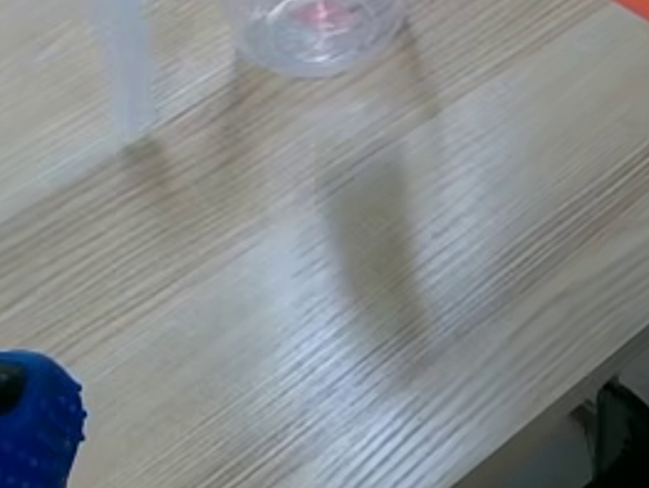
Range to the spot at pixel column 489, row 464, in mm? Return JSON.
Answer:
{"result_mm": 297}
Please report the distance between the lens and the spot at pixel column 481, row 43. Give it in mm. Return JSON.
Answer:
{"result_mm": 415}
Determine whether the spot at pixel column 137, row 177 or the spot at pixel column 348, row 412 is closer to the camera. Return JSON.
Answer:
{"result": "spot at pixel column 348, row 412"}
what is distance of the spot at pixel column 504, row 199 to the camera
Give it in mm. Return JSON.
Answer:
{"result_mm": 359}
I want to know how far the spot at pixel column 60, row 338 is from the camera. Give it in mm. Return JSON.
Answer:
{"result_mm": 349}
